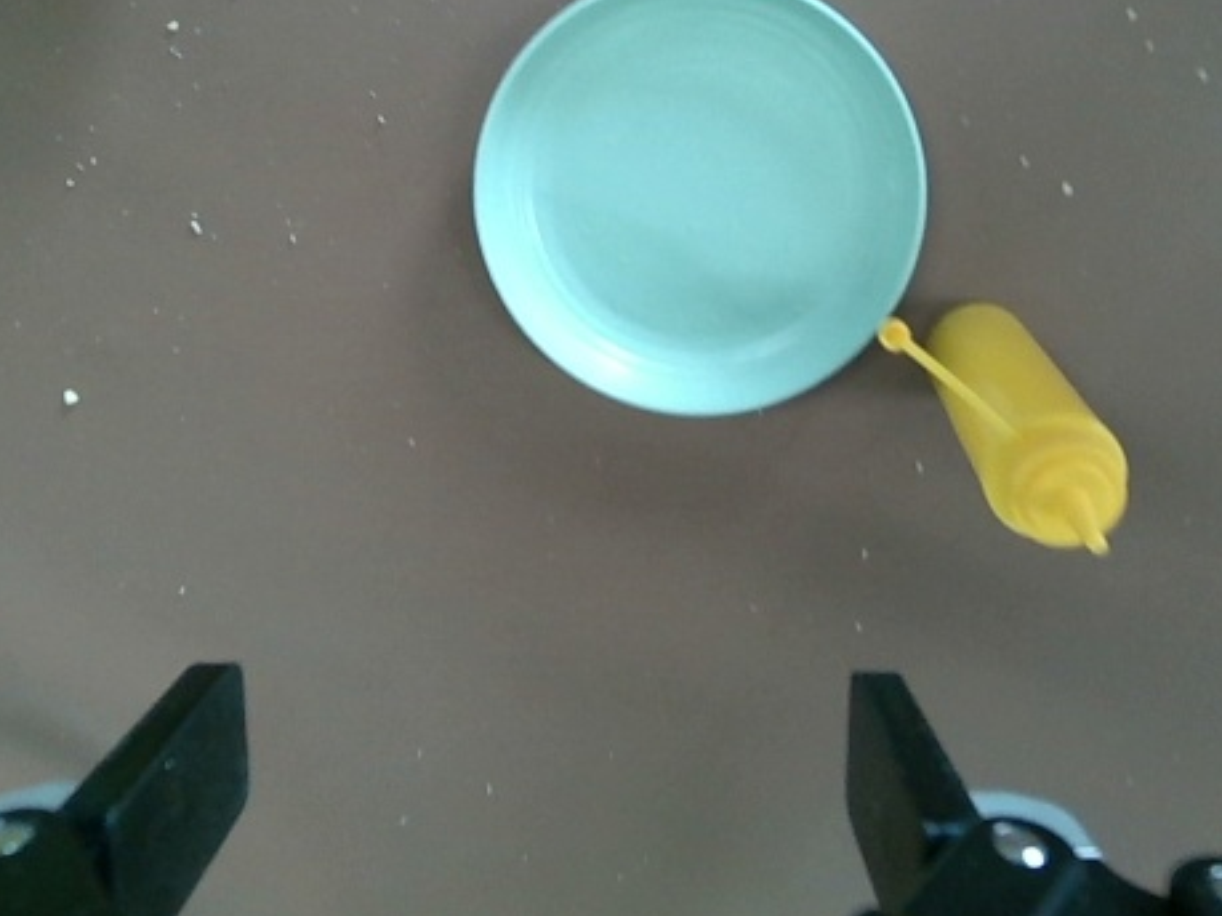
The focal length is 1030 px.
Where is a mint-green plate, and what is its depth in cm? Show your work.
Location: (698, 190)
Edges: (472, 191), (927, 191)
Span in pixels = 927 − 472 = 455 px
Real span ≈ 19.9 cm
Depth = focal length × real span ÷ span in pixels = 1030 × 19.9 ÷ 455 = 45.0 cm
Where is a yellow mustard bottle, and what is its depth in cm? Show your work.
Location: (1031, 424)
Edges: (968, 457), (1075, 386)
Span in pixels = √((1075 − 968)² + (457 − 386)²) = 128 px
Real span ≈ 4.6 cm
Depth = focal length × real span ÷ span in pixels = 1030 × 4.6 ÷ 128 = 37.0 cm
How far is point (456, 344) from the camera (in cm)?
51.3
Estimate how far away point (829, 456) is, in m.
0.509
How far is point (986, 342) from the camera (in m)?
0.430
